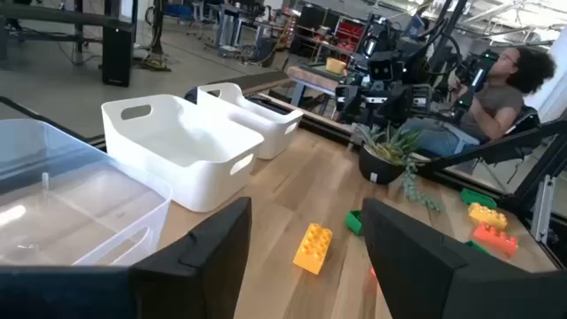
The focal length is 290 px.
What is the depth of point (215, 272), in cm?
6.4
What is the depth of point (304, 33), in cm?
396.7
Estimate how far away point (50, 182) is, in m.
0.33
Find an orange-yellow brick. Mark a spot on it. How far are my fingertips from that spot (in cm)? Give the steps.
Where the fingertips would meet: pixel (312, 212), depth ≈ 11.0 cm
Orange-yellow brick: pixel (312, 252), depth ≈ 32.7 cm
Ahead = object depth - fingertip depth = 32.7 - 11.0 = 21.7 cm
Right of the fingertips ≈ 2.0 cm
Down from the fingertips ≈ 8.3 cm
Straight-line distance = √(ahead² + right² + down²) = √(21.7² + 2.0² + 8.3²) = 23.3 cm
